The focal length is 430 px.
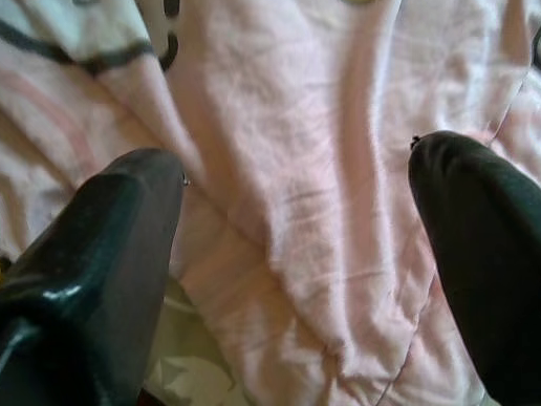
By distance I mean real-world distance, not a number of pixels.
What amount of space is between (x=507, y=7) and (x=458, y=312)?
0.277 m

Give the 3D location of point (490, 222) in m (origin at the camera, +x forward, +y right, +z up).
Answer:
(0.066, 0.036, -0.003)

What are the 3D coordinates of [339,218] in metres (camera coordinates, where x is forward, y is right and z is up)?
(0.221, 0.036, -0.008)

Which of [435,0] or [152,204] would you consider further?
[435,0]

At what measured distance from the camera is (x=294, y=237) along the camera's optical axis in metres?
0.213

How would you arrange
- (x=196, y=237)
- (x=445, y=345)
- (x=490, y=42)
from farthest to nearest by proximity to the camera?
1. (x=490, y=42)
2. (x=196, y=237)
3. (x=445, y=345)

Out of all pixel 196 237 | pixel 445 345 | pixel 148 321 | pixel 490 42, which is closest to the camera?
pixel 148 321

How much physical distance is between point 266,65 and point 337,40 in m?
0.052

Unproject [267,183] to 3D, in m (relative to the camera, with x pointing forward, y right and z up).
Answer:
(0.216, -0.002, 0.010)

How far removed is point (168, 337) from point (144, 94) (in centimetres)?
14.1

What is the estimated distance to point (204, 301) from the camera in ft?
0.768

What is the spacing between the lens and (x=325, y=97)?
0.242 meters

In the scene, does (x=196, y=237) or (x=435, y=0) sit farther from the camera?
(x=435, y=0)

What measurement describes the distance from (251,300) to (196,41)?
146 millimetres

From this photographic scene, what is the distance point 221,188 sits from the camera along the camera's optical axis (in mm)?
224

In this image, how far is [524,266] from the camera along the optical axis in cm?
5.9

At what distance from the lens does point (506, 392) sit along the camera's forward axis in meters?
0.066

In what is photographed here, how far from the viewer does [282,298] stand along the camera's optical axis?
0.214 m

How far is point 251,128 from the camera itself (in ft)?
0.734

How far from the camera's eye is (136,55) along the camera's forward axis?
0.795 feet

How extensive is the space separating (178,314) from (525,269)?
21.7cm

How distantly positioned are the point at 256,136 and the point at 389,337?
0.399 feet

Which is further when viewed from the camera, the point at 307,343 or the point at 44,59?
the point at 44,59
